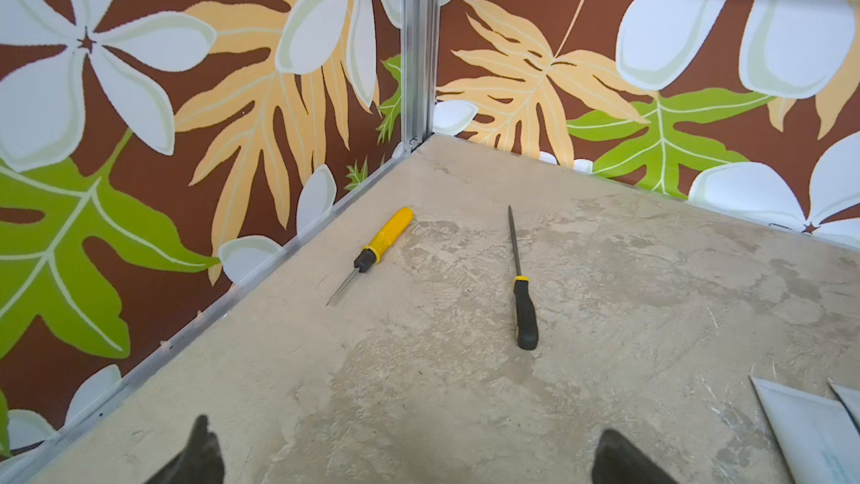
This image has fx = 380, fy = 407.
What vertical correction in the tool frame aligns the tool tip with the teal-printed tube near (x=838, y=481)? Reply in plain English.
Seen from the wrist camera, the teal-printed tube near (x=838, y=481) sits off the gripper axis vertically, at 111 mm down.
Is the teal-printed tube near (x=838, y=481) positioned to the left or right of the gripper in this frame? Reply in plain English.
From the hand's current position, the teal-printed tube near (x=838, y=481) is to the right.
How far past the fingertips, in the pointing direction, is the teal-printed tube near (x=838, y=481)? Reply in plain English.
Along the tool axis, the teal-printed tube near (x=838, y=481) sits beyond the tool tip by 63 mm.
